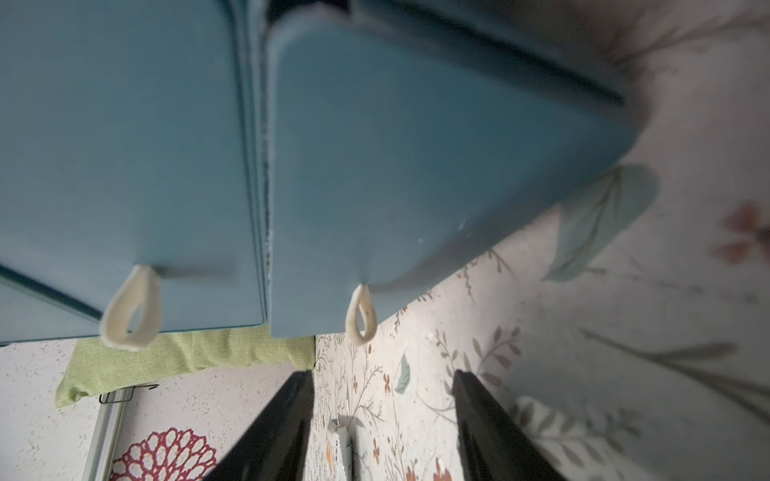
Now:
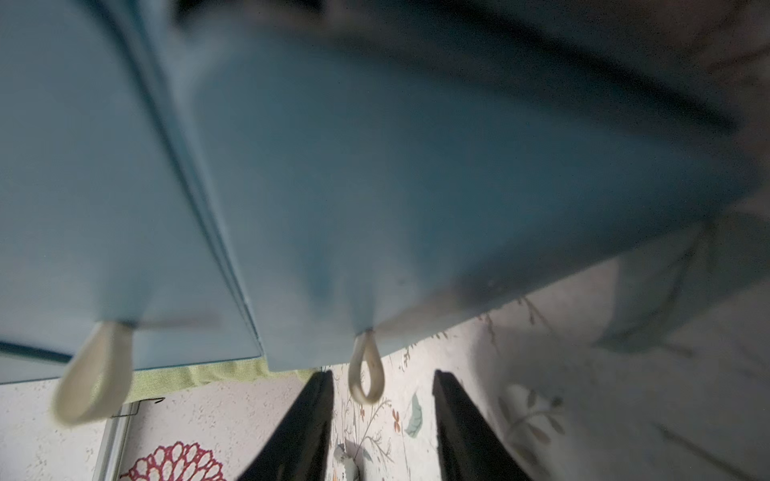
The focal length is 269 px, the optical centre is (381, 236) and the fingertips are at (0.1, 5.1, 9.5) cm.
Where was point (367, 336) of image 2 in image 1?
[363, 287]
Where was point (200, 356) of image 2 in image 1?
[212, 317]
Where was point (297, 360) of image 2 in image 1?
[300, 325]
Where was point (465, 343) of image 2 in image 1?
[447, 300]
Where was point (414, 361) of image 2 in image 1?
[404, 326]
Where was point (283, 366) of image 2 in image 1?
[288, 332]
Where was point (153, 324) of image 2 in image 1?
[177, 272]
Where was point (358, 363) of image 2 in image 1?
[355, 308]
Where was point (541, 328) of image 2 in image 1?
[505, 274]
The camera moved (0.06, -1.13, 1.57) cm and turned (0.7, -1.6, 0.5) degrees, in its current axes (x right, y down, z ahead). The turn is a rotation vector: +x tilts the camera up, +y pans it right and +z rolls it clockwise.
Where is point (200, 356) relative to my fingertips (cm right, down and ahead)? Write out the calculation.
Same point in image 1: (212, 317)
Lens distortion: small
Without the rotation = (212, 317) rotated by (-0.7, 1.6, -0.5) degrees = (222, 321)
Parallax in y = 321 − 356 = -35 px
Pixels from centre = 321 − 236 = 85 px
Depth = (focal length × move down − pixels from centre × move ahead) / parallax = (269 × (-1.13) − 85 × 1.57) / (-35) = (-303.97 − 133.45) / (-35) = -437.42 / (-35) = 12.5 cm
Right of the camera ≈ -8.4 cm
Down from the camera ≈ 5.2 cm
Offset = (right, down, depth) − fingertips = (-8.4, 5.2, 12.5) − (0.1, 5.1, 9.5) = (-8.5, 0.1, 3.0) cm
Between the fingers? no
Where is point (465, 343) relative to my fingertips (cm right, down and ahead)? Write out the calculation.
Same point in image 1: (447, 300)
Lens distortion: small
Without the rotation = (447, 300) rotated by (-0.7, 1.6, -0.5) degrees = (456, 303)
Parallax in y = 303 − 343 = -40 px
Pixels from centre = 303 − 236 = 67 px
Depth = (focal length × move down − pixels from centre × move ahead) / parallax = (269 × (-1.13) − 67 × 1.57) / (-40) = (-303.97 − 105.19) / (-40) = -409.16 / (-40) = 10.2 cm
Right of the camera ≈ 3.2 cm
Down from the camera ≈ 3.8 cm
Offset = (right, down, depth) − fingertips = (3.2, 3.8, 10.2) − (0.1, 5.1, 9.5) = (3.1, -1.3, 0.7) cm
Between the fingers? maybe
